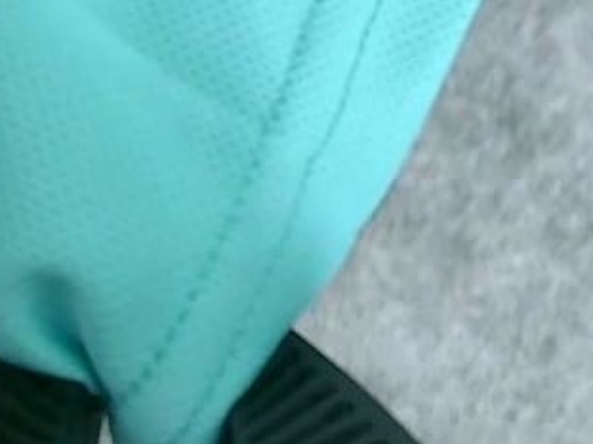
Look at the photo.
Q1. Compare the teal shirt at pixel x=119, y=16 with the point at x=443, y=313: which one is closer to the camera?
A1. The teal shirt at pixel x=119, y=16.

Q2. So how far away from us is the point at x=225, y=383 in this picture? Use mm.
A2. About 111 mm.

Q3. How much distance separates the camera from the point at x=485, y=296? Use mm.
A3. About 139 mm.

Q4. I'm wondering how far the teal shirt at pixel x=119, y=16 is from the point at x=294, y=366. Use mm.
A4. About 50 mm.

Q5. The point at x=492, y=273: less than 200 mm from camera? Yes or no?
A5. Yes.

